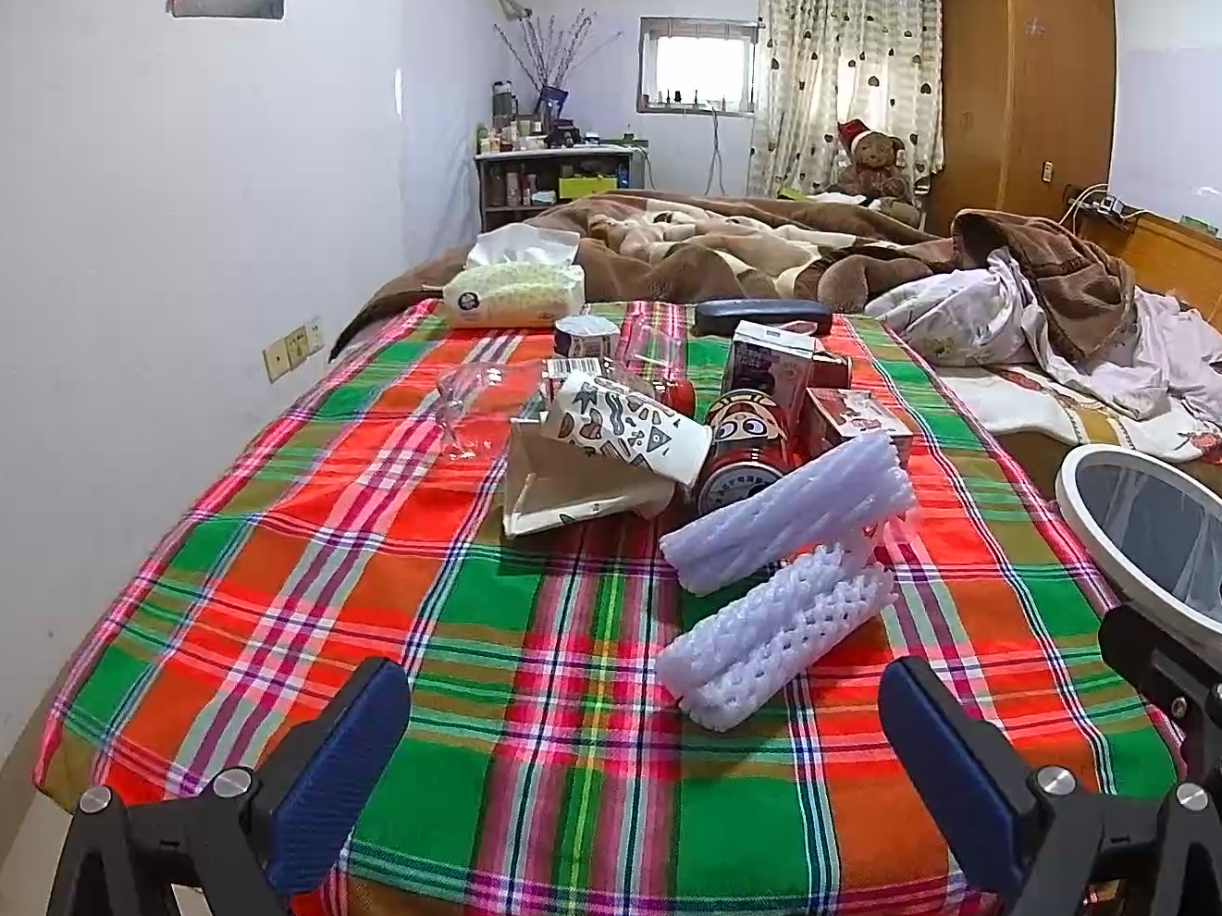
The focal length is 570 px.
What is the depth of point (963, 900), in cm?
13.3
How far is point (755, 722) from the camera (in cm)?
19.6
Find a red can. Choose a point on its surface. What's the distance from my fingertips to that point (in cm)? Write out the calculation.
Where the fingertips would meet: pixel (645, 643), depth ≈ 13.1 cm
Red can: pixel (747, 453), depth ≈ 26.4 cm
Ahead = object depth - fingertip depth = 26.4 - 13.1 = 13.3 cm
Right of the fingertips ≈ 4.8 cm
Down from the fingertips ≈ -5.4 cm
Distance = √(ahead² + right² + down²) = √(13.3² + 4.8² + (-5.4)²) = 15.1 cm
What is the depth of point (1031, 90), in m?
1.357
